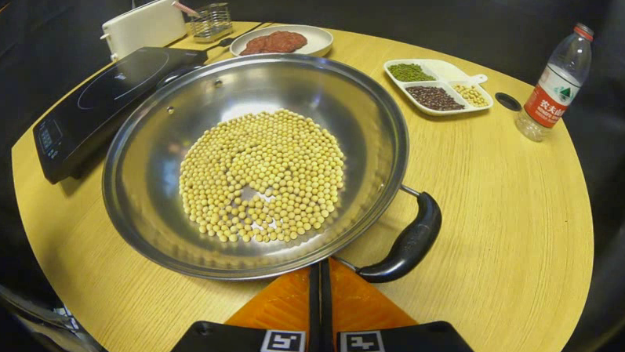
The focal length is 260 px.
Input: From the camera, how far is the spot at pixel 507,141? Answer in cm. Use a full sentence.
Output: The distance from the camera to the spot at pixel 507,141 is 27.8cm.
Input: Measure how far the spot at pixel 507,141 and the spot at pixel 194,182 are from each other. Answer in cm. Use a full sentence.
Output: The segment joining the spot at pixel 507,141 and the spot at pixel 194,182 has a length of 40.1cm.
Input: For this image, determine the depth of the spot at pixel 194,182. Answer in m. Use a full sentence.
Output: Along the camera's viewing axis, the spot at pixel 194,182 is 0.227m out.
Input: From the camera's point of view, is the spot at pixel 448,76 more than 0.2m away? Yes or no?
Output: Yes.
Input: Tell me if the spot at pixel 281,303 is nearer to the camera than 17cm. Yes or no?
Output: Yes.
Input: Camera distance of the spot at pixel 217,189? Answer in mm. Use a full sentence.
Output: The spot at pixel 217,189 lies at roughly 224mm from the camera.
